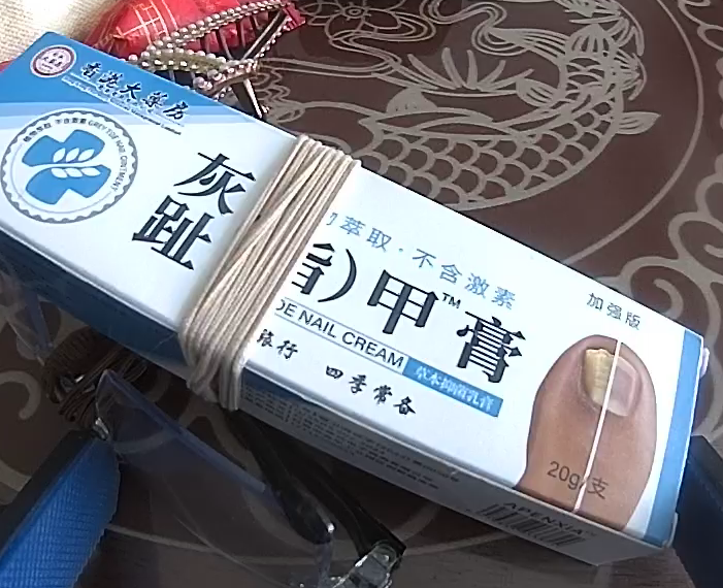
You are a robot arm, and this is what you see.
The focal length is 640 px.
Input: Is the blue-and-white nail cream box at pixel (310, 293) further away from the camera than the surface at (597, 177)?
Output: no
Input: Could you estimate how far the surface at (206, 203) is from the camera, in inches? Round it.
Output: 4 in
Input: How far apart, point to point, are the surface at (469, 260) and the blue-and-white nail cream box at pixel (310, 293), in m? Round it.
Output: 0.03 m
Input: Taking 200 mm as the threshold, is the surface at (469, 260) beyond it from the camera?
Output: no
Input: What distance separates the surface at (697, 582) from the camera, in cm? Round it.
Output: 9 cm
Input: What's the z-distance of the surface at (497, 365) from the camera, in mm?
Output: 97 mm
